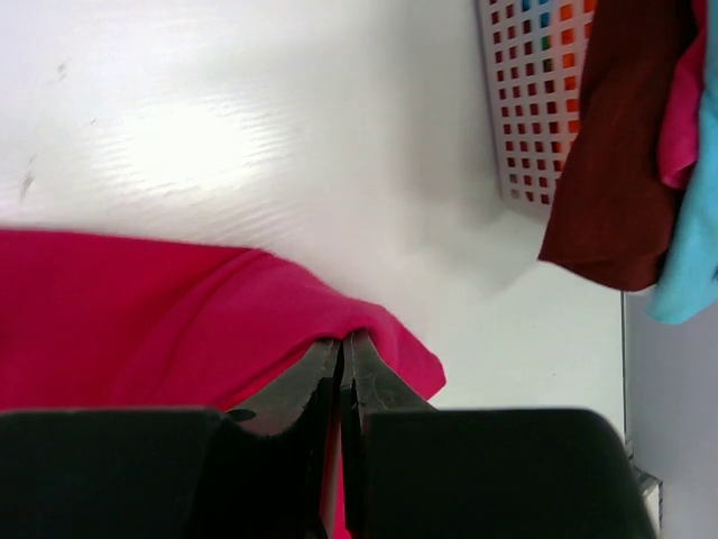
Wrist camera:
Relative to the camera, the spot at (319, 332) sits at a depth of 14 centimeters.
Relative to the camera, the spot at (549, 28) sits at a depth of 22 centimeters.
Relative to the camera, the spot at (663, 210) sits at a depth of 20 centimeters.
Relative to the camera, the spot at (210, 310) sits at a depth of 19 centimeters.
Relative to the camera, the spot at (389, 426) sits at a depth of 3 centimeters.
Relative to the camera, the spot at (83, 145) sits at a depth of 18 centimeters.
